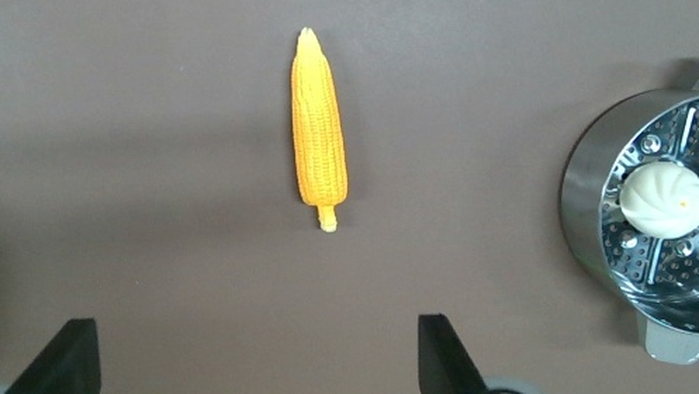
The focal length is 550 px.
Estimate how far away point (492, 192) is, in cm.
58.3
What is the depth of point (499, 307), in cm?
59.6
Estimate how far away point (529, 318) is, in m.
0.597
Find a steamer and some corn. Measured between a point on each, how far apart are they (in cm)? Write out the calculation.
Steamer: at (665, 207), depth: about 53.7 cm
Corn: at (318, 131), depth: about 53.8 cm
Offset in the image plane: about 35.5 cm
Depth offset = 53.8 - 53.7 = 0.1 cm
Distance = sqrt(offset in the image plane^2 + depth offset^2) = sqrt(35.5^2 + 0.1^2) = 35.5 cm
